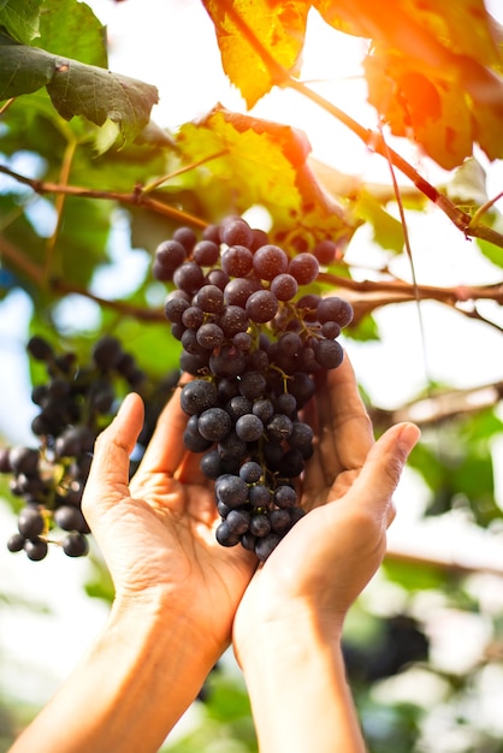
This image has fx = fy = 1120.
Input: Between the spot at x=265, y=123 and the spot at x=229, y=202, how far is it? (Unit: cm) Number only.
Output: 14.4
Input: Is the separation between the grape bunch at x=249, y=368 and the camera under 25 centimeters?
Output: nope
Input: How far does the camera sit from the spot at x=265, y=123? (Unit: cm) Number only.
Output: 55.4
